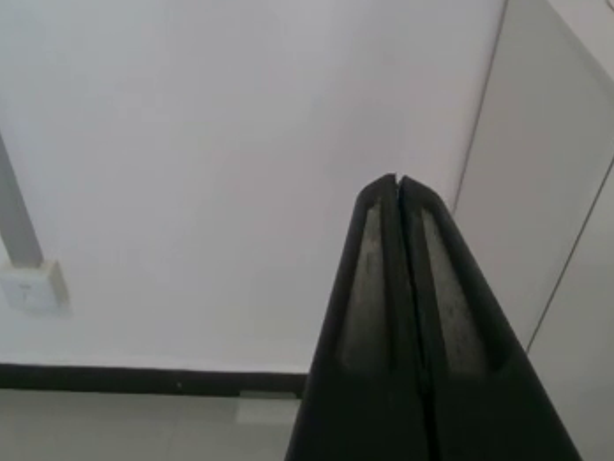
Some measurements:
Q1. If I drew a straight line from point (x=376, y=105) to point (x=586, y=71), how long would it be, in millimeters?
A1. 256

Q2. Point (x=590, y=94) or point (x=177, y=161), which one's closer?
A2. point (x=590, y=94)

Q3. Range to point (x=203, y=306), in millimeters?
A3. 765

